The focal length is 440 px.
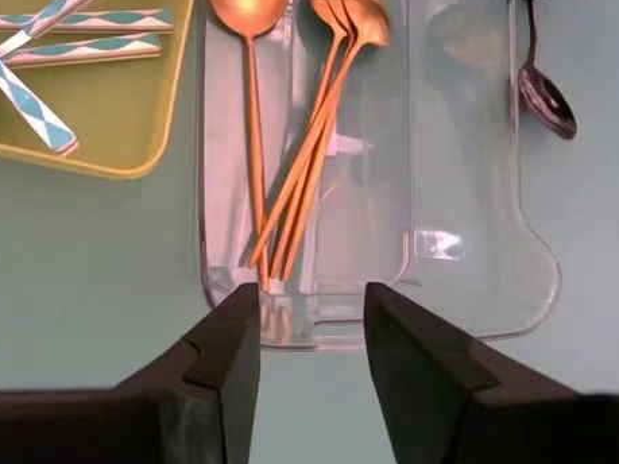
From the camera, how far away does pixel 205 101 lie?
10.30 inches

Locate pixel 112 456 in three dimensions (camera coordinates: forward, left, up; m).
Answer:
(0.034, 0.016, -0.019)

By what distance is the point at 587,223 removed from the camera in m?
0.373

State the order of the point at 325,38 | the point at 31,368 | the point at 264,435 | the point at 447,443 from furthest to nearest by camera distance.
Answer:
1. the point at 325,38
2. the point at 264,435
3. the point at 31,368
4. the point at 447,443

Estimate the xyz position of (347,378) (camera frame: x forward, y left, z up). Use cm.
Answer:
(27.8, -2.3, -9.2)

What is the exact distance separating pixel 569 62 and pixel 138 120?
0.351 metres

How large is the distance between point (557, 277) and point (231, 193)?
0.861 ft

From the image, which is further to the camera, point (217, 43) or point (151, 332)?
point (217, 43)

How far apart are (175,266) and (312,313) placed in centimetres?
8.9

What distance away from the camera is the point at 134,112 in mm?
241

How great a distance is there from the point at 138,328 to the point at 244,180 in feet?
0.350

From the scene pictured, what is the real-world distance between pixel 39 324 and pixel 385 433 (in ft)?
0.711

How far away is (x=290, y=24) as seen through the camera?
0.288 metres

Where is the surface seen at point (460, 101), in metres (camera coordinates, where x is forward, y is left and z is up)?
(0.337, -0.111, 0.097)

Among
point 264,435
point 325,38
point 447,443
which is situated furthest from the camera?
point 325,38

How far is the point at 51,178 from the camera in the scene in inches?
8.82

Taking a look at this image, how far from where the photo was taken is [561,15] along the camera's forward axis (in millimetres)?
384

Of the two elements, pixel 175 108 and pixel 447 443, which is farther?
pixel 175 108

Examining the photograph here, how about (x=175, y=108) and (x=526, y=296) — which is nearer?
(x=175, y=108)

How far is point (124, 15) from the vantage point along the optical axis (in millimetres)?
229

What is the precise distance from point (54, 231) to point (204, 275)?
0.085 meters

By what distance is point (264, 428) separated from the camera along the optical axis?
25.4cm

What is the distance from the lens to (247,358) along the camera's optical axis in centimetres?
8.0
